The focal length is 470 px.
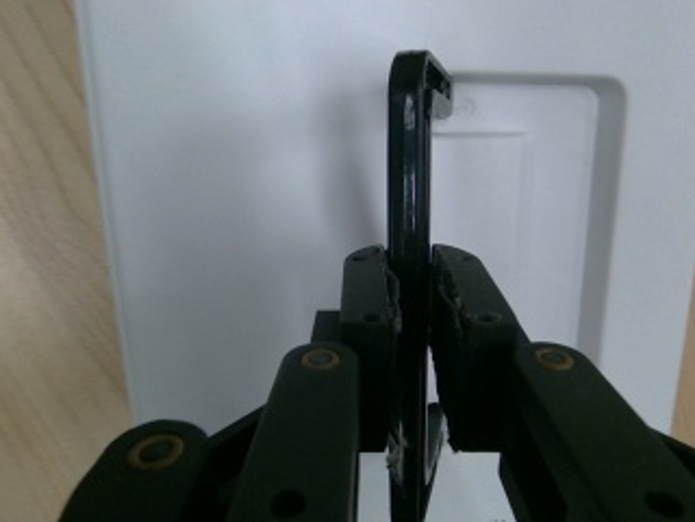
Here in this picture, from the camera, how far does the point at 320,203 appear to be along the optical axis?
6.00 inches

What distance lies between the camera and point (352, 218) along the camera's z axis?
0.154 m

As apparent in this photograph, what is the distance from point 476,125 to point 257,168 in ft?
0.237

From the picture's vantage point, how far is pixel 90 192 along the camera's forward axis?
14.3 centimetres

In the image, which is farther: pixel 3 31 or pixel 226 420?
pixel 226 420

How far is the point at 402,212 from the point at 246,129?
0.245 feet

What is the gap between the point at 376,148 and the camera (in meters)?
0.150

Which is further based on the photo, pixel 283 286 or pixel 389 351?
pixel 283 286

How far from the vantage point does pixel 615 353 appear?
0.180 m

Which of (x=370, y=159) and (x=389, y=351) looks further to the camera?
(x=370, y=159)

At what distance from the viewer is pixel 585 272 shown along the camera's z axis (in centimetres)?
17.1

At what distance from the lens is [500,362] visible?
7.4 centimetres

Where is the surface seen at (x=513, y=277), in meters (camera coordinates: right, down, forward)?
(0.060, 0.006, 0.167)

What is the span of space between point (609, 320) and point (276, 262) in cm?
12.8

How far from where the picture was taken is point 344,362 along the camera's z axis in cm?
7.1

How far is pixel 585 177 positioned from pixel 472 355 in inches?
4.66

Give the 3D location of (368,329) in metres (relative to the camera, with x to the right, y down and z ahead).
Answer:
(0.003, 0.011, 0.075)

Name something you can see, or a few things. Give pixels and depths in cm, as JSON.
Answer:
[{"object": "lid", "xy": [239, 164], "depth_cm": 14.7}]
